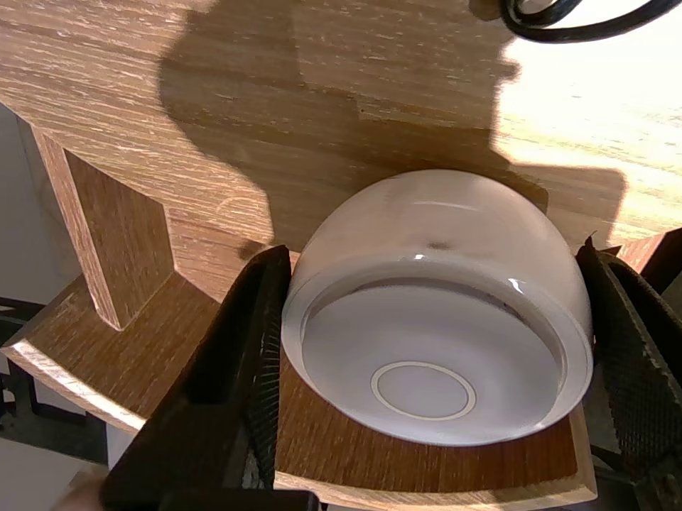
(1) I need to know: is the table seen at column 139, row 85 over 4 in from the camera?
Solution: Yes
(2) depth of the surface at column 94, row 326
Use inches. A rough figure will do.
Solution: 11 in
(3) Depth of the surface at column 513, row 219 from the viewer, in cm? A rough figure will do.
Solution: 9 cm
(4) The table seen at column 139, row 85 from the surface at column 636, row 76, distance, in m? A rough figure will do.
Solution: 0.13 m
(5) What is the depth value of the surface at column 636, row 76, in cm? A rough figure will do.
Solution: 10 cm
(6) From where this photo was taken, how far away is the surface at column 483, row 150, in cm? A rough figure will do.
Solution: 12 cm
